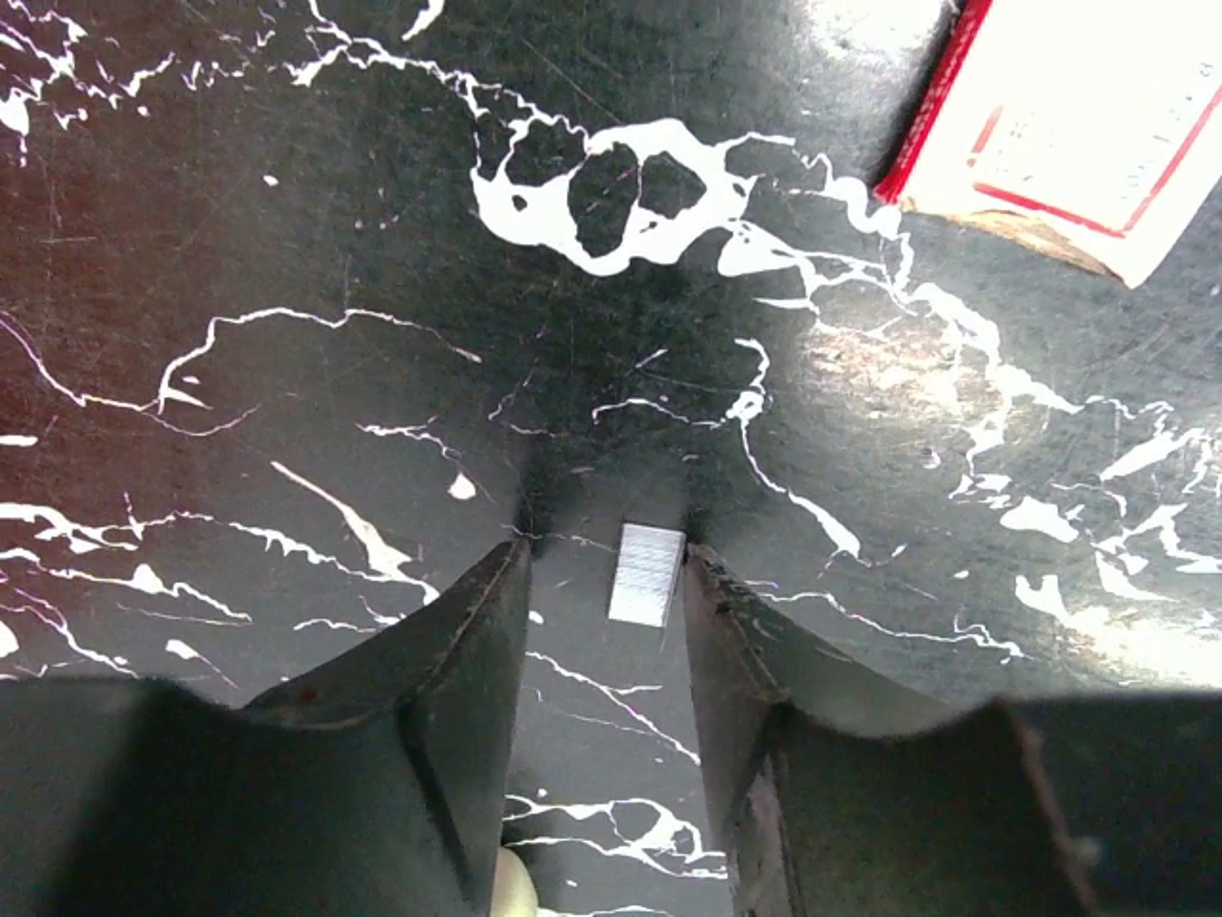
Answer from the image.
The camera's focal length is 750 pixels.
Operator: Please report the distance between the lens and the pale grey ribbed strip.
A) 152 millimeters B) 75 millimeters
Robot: A) 152 millimeters
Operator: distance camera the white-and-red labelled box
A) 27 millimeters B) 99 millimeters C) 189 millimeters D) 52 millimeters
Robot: B) 99 millimeters
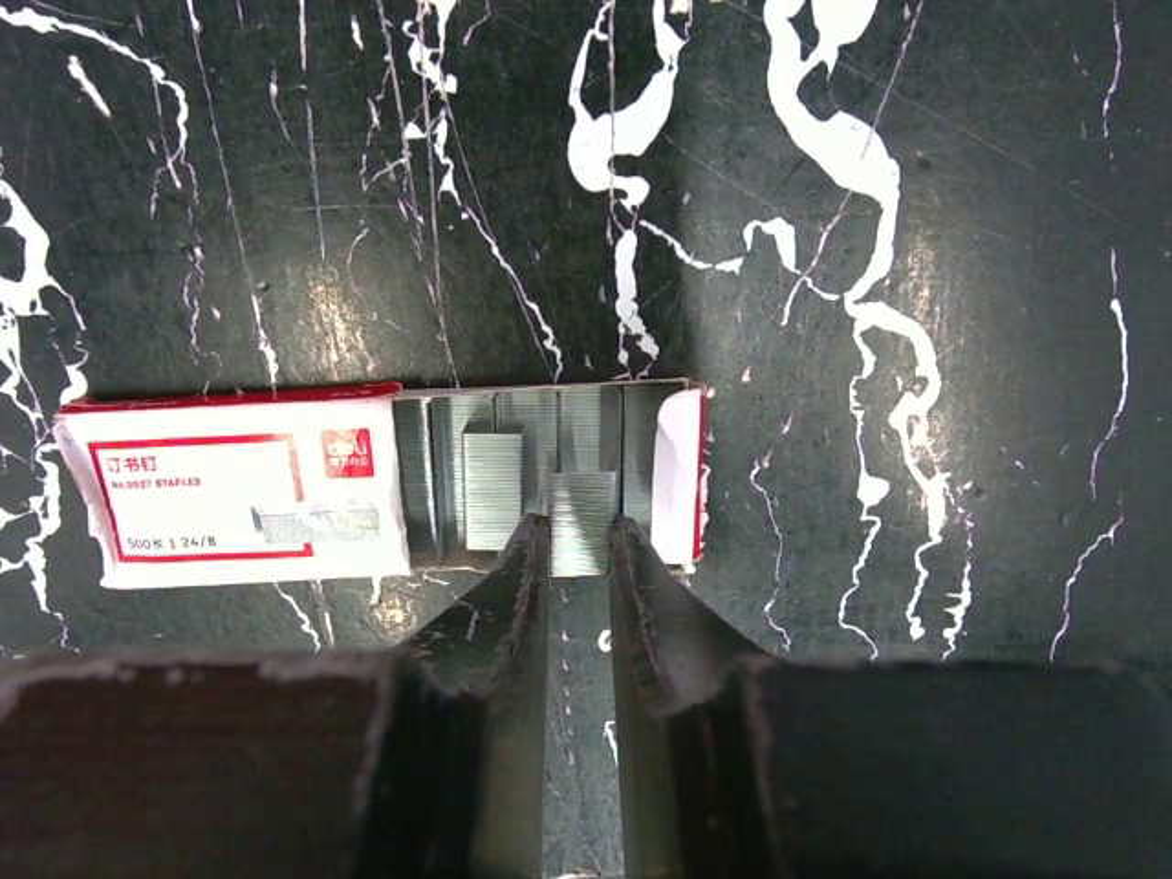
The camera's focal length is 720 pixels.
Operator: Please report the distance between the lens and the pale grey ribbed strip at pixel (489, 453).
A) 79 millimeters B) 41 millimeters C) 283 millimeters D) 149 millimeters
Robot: D) 149 millimeters
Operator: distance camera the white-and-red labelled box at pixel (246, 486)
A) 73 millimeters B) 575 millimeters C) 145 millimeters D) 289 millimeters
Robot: C) 145 millimeters
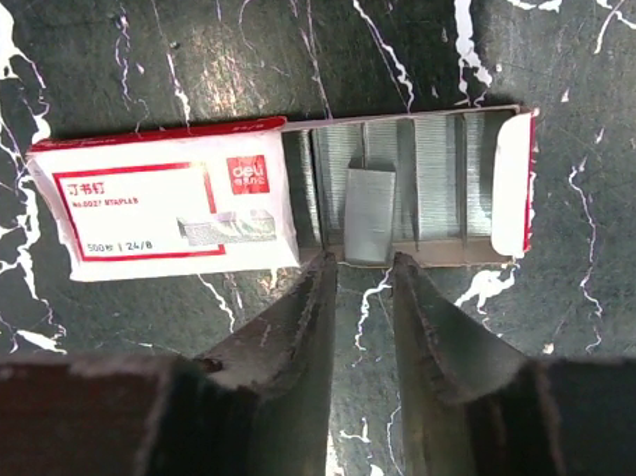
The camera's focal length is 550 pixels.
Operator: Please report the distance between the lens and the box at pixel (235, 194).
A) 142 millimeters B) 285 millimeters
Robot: A) 142 millimeters
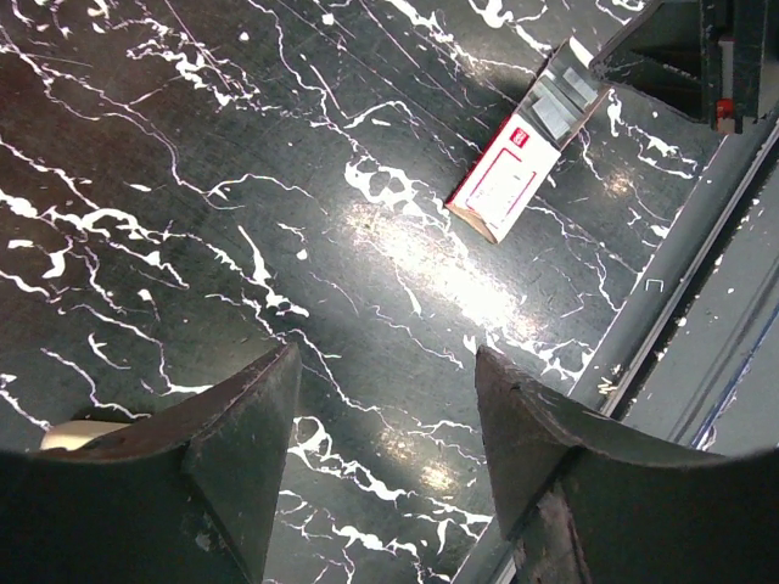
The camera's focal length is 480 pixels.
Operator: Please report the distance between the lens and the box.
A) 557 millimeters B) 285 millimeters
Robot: B) 285 millimeters
